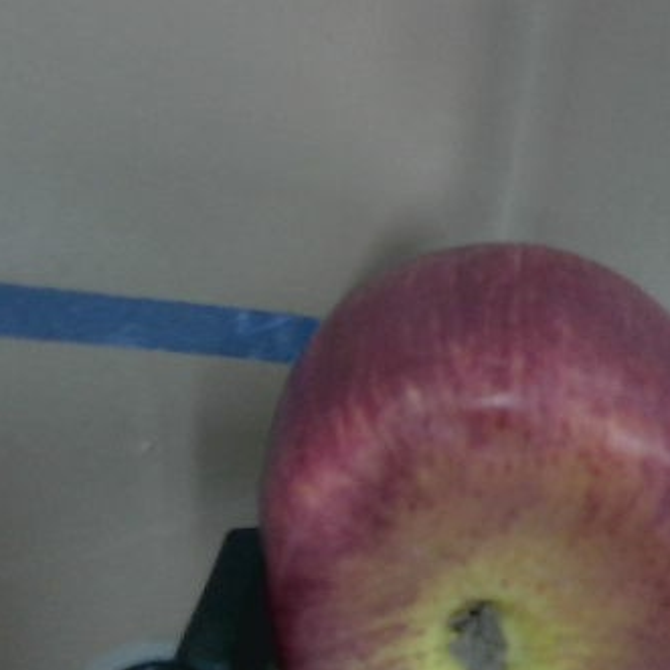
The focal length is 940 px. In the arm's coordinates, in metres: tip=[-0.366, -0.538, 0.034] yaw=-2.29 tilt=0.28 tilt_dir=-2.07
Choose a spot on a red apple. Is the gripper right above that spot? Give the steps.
Red apple: pixel (509, 500)
Going straight down, the gripper lands at: (495, 562)
Offset right in the image ≈ -0.006 m
Offset up in the image ≈ 0.020 m
Image right, in the arm's axes = (cos(yaw), sin(yaw)) = (cos(-2.29), sin(-2.29)) = (-0.659, -0.752)
Image up, in the arm's axes = (-sin(yaw), cos(yaw)) = (0.752, -0.659)
Move = offset right * image right + offset up * image up = -0.006 * (-0.659, -0.752) + 0.020 * (0.752, -0.659) = (0.019, -0.009) m
Goal = tip + move = (-0.366, -0.538) + (0.019, -0.009) = (-0.347, -0.547) m
Length of the move = sqrt(0.019^2 + (-0.009)^2) = 0.021 m
Lined up (within 0.02 m)? 0.021 >= 0.02, so no
